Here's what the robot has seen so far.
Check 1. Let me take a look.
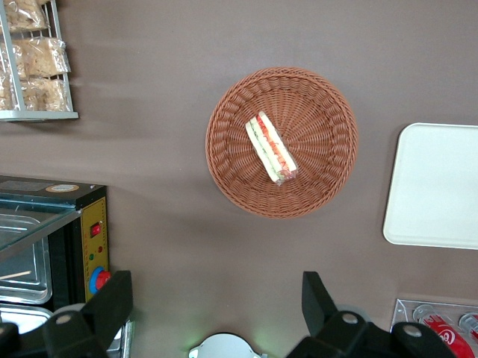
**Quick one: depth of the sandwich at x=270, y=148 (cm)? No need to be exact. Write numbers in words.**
fifty-two centimetres

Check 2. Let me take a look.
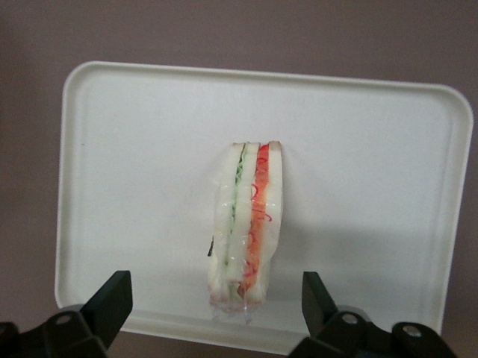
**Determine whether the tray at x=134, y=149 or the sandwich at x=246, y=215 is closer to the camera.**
the sandwich

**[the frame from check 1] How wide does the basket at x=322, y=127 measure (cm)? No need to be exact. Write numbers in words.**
twenty-nine centimetres

